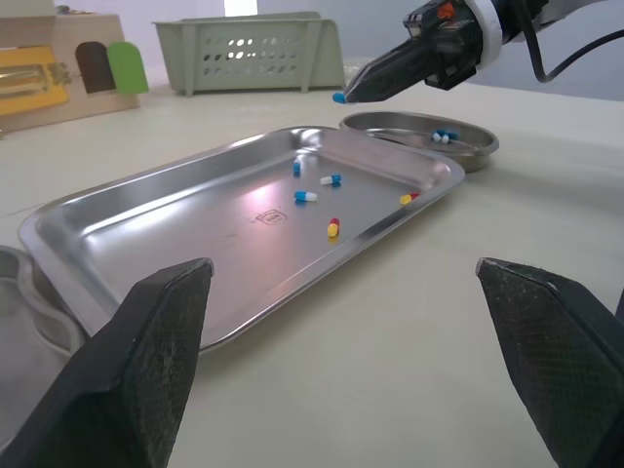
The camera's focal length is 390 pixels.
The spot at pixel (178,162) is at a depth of 34 cm.
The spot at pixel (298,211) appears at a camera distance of 33 cm.
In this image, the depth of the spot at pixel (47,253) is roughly 23 cm.
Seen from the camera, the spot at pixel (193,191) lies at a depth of 35 cm.
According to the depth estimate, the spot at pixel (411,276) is 25 cm from the camera.
